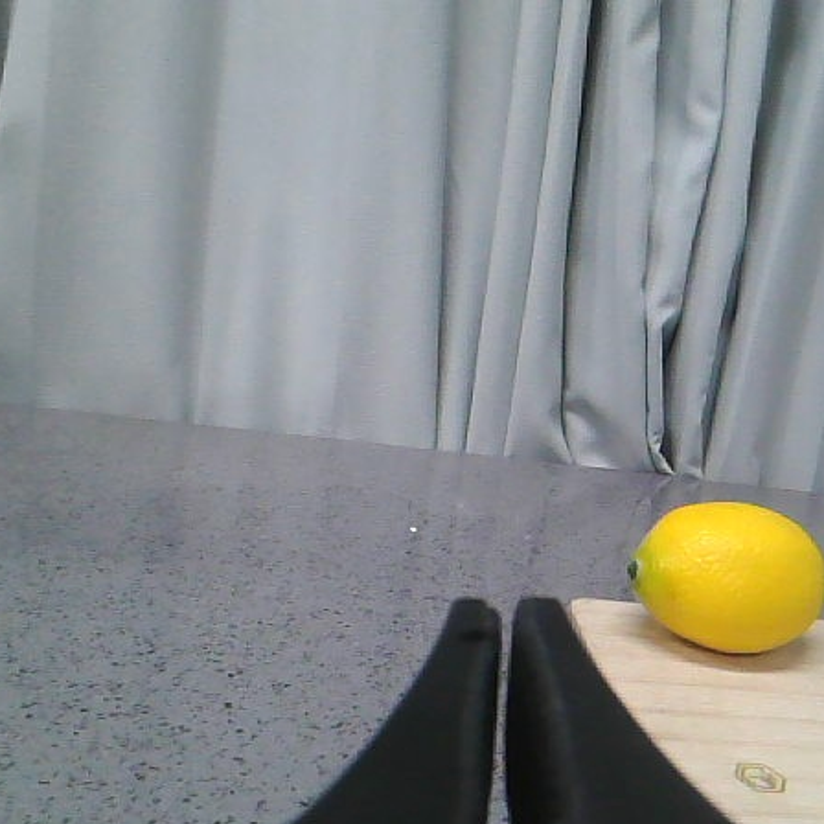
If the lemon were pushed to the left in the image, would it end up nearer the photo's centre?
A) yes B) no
A)
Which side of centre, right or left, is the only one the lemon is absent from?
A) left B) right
A)
